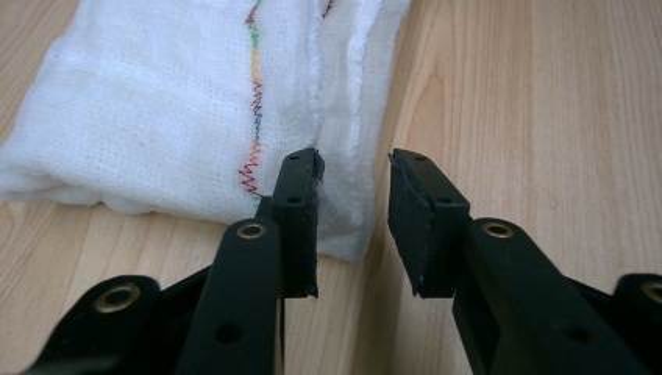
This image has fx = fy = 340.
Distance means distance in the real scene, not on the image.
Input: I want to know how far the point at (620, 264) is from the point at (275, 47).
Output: ~13.9 cm.
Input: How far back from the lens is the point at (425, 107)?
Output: ~13.9 cm.
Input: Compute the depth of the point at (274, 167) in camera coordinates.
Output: ~10.4 cm.
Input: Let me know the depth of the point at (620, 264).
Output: ~10.9 cm.
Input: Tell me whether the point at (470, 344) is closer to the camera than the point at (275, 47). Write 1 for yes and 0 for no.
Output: 1
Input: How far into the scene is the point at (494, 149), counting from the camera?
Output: ~12.9 cm.
